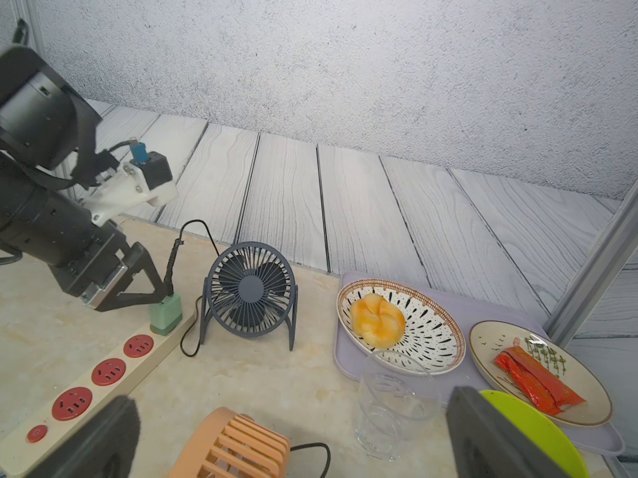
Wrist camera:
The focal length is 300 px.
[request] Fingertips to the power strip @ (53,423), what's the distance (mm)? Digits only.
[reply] 364
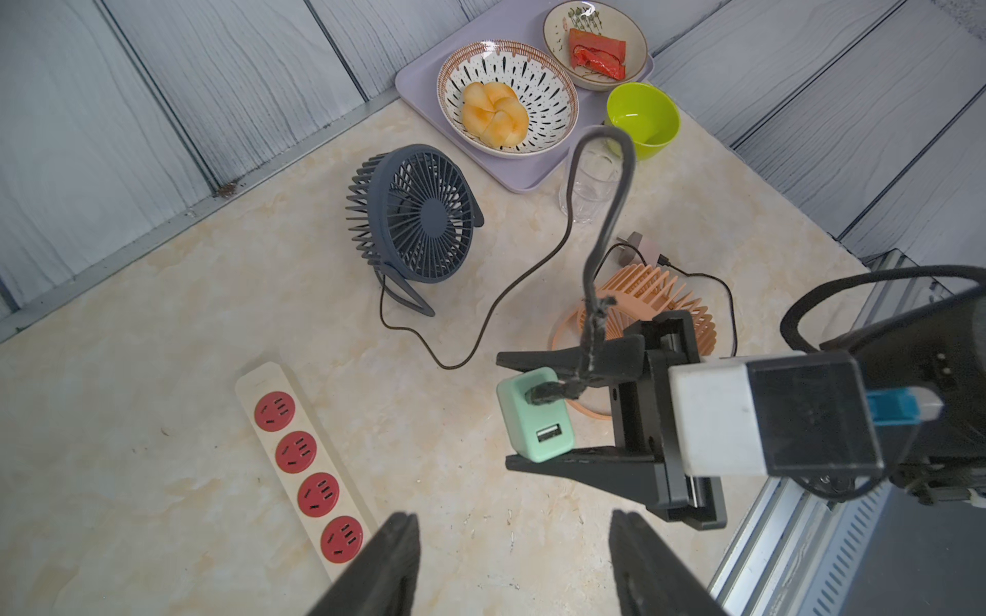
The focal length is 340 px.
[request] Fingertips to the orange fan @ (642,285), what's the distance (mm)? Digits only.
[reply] 278
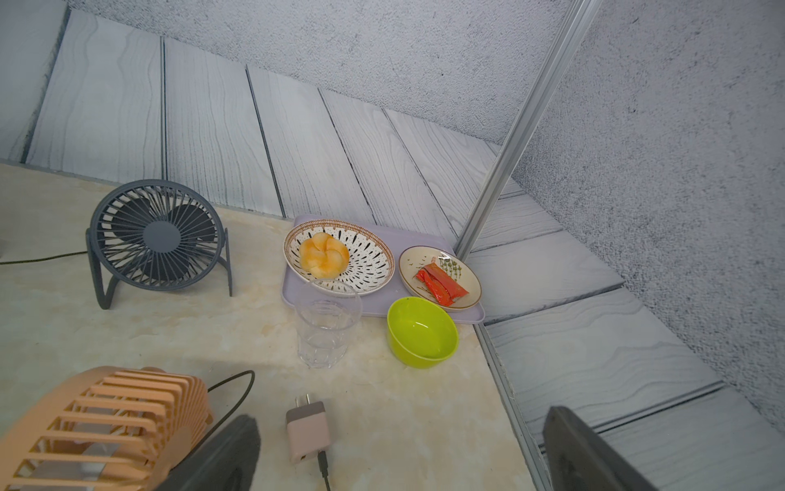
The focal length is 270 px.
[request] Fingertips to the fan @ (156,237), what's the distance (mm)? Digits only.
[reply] 374
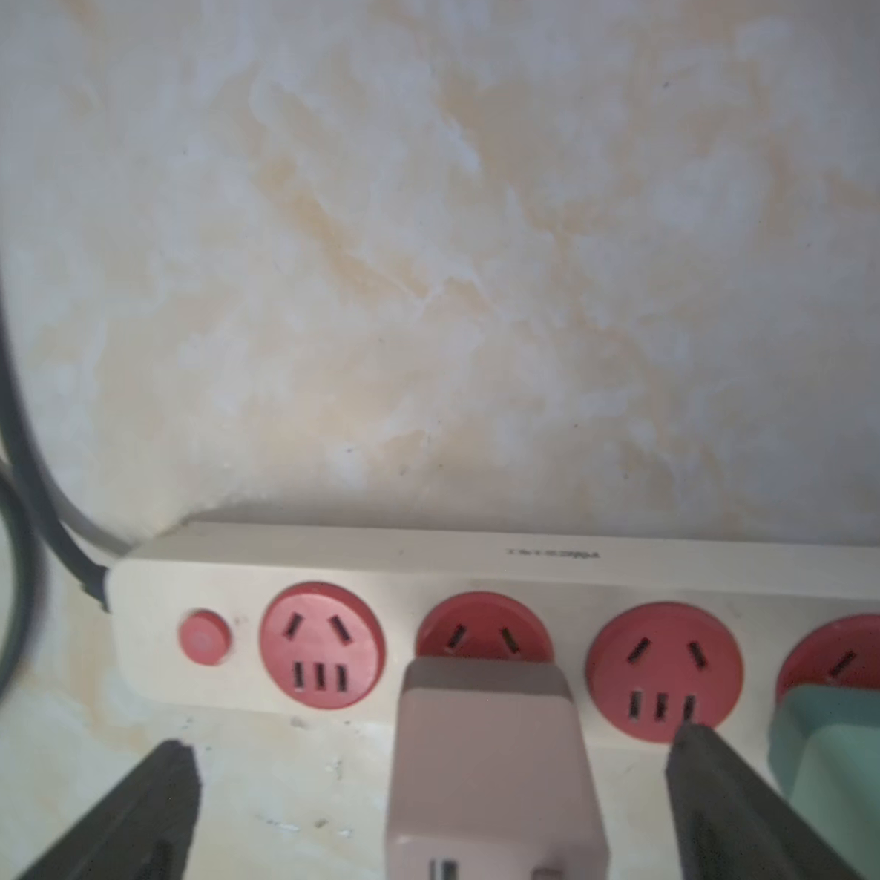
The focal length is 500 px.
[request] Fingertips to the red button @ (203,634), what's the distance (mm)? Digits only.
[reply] 81
